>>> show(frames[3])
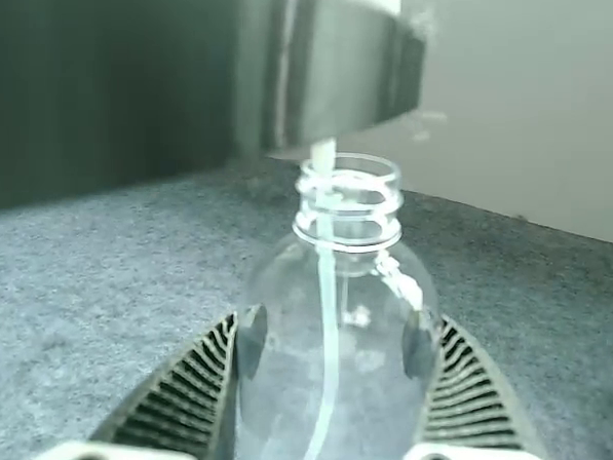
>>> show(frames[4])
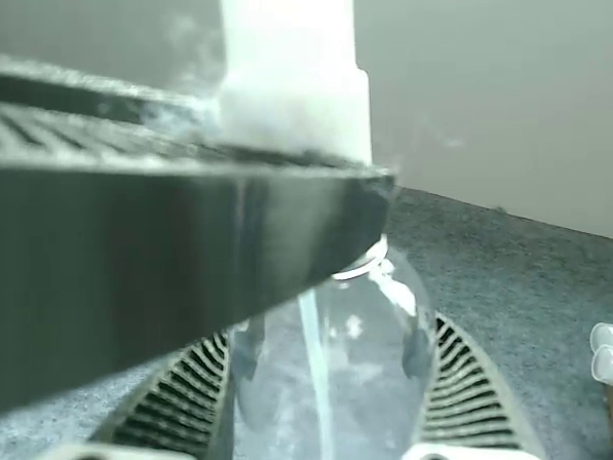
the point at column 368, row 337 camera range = 96 millimetres
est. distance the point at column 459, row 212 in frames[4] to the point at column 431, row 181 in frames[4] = 44 millimetres
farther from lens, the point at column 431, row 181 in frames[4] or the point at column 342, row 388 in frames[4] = the point at column 431, row 181 in frames[4]
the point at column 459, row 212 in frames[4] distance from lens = 451 millimetres
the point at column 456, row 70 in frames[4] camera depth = 413 millimetres
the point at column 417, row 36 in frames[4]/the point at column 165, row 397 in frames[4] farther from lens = the point at column 417, row 36 in frames[4]
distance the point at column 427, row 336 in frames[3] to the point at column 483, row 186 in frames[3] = 383 millimetres
